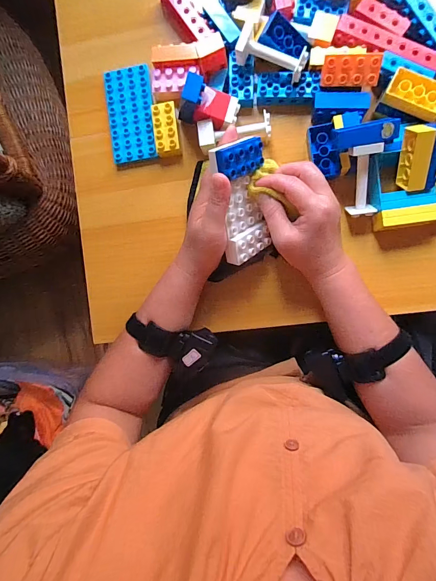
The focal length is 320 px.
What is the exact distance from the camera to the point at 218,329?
42.4 centimetres

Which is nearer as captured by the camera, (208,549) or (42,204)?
(208,549)

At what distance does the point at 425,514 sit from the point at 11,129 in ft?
2.737

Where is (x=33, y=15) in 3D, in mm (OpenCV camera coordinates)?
(-495, -738, 870)

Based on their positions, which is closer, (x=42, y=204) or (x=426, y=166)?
(x=426, y=166)

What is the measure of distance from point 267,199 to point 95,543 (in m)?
0.336

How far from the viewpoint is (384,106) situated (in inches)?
15.45

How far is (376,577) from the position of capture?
0.197 m

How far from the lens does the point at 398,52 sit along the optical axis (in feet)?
1.258

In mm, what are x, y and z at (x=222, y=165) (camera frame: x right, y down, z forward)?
(4, -125, 324)

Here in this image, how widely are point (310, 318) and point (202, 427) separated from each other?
199mm

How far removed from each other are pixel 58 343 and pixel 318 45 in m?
1.006

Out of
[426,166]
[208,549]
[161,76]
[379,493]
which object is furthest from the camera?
[161,76]

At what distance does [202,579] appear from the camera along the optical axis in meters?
0.188

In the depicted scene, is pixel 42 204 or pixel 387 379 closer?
pixel 387 379

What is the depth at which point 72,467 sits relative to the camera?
288 mm

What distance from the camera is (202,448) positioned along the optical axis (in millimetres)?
292

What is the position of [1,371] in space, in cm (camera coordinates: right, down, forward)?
(-56.0, 21.1, 84.1)

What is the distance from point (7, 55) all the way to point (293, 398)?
89.9 cm

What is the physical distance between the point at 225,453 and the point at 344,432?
0.382ft

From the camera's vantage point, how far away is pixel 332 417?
12.70 inches

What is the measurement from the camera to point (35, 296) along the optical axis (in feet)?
3.399

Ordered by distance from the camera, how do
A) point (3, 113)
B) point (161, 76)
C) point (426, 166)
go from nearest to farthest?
1. point (426, 166)
2. point (161, 76)
3. point (3, 113)
